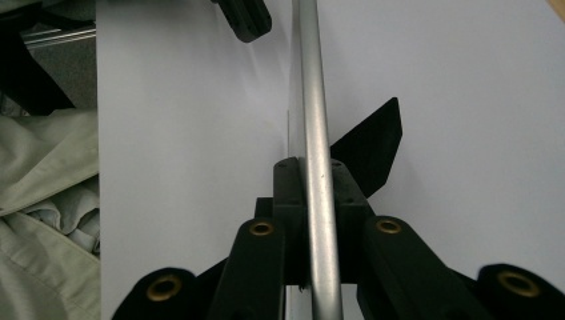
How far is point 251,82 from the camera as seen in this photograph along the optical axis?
0.992ft

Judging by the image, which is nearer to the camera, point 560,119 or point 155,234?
point 155,234

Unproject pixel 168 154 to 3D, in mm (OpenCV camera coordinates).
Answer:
(-108, -5, 276)

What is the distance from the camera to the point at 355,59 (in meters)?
0.31

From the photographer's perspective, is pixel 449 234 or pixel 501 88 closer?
pixel 449 234

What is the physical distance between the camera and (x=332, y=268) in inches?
2.64

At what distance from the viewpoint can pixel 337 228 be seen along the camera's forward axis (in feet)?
0.25

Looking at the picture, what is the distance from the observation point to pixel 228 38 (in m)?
0.32

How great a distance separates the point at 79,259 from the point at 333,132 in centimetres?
28.7

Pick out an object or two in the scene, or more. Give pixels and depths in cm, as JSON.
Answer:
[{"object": "pale sleeve", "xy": [44, 168], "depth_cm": 30.6}]

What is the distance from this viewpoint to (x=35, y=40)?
118.6 cm

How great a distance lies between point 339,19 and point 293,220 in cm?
31.4

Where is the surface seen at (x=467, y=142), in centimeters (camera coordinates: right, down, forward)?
(17.3, -1.7, 27.0)

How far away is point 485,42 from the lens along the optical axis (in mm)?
311

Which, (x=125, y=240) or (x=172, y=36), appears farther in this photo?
(x=172, y=36)

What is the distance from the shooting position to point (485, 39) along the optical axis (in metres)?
0.31

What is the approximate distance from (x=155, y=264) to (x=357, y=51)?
0.29m

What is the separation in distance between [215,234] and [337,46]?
23.2 centimetres
